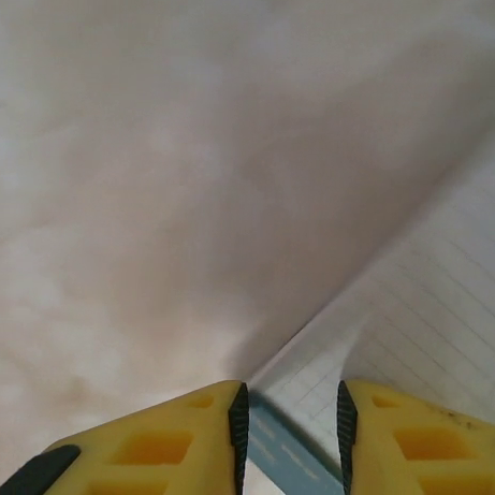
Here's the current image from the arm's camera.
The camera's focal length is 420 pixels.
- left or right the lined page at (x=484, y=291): Right
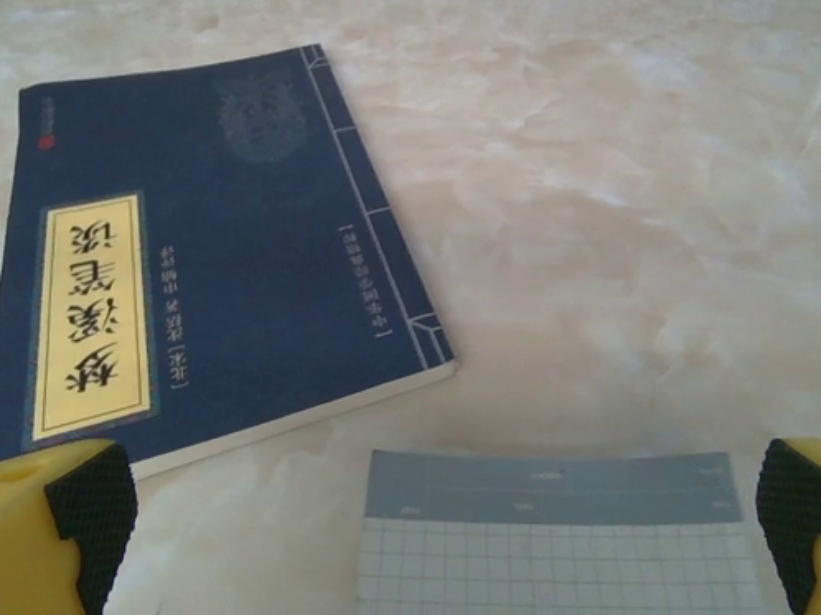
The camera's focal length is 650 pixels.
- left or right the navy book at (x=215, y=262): Left
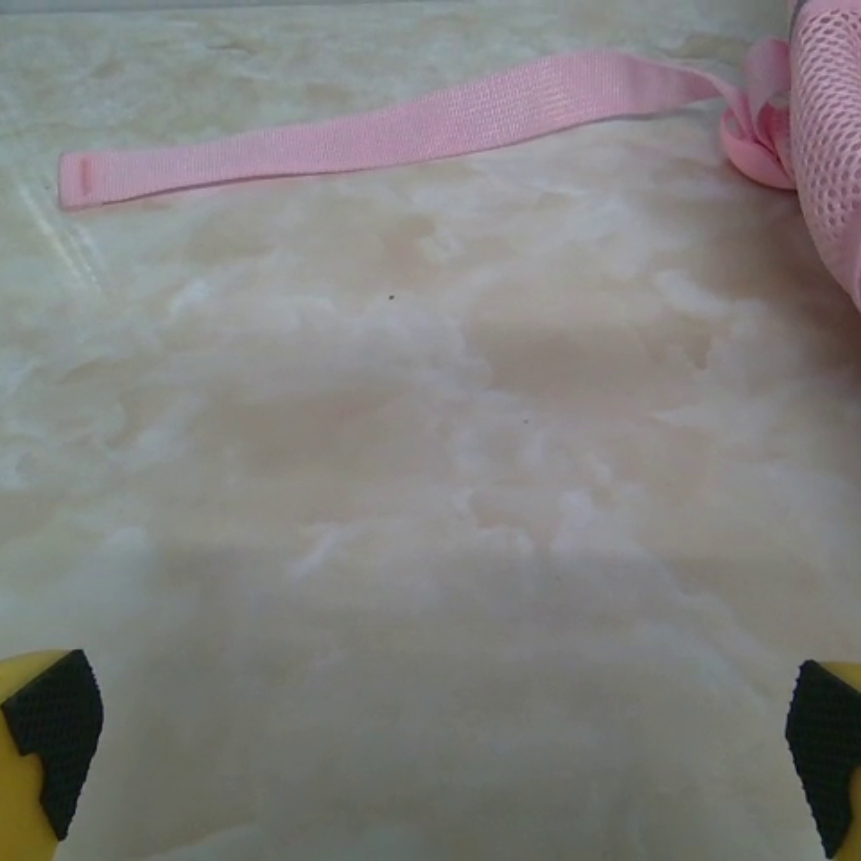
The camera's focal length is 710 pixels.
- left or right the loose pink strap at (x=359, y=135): Left
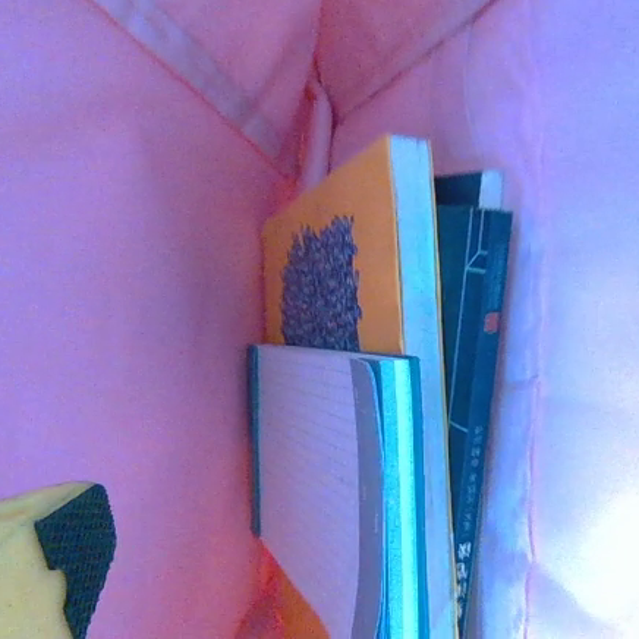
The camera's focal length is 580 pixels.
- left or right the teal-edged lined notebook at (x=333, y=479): Left
